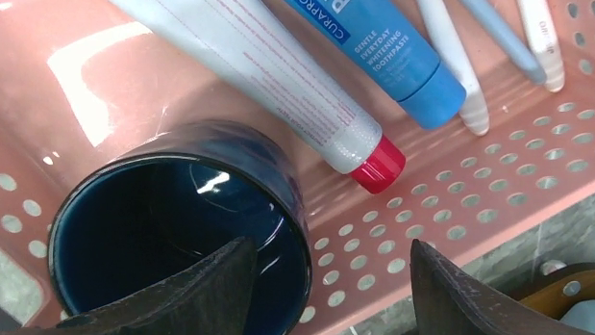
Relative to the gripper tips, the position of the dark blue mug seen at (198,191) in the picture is higher.
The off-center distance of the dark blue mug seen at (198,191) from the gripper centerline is 73 millimetres left.
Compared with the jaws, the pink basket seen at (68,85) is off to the left.
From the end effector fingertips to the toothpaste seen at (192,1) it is 120 millimetres.
